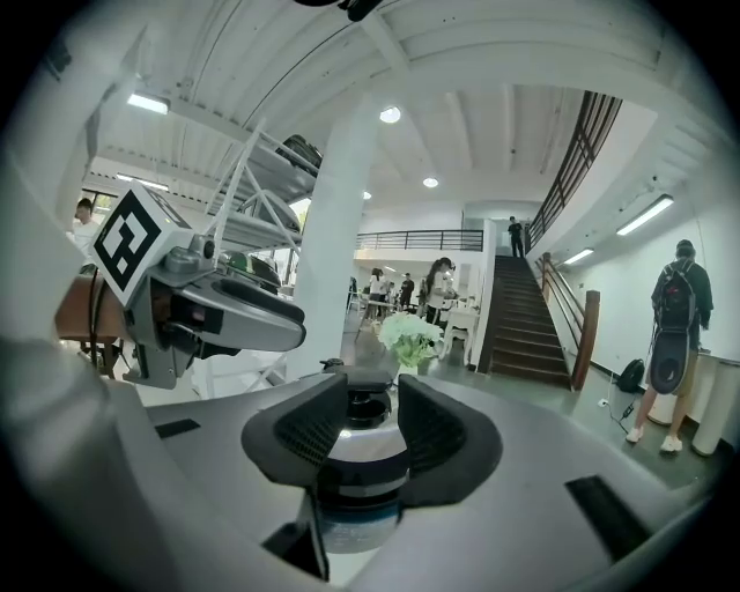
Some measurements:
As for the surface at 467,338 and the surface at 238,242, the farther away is the surface at 467,338.
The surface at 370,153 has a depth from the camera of 1.07 m.
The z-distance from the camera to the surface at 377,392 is 0.22 m.
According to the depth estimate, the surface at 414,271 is 6.77 m from the camera.
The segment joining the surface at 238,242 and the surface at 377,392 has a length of 1.84 m.
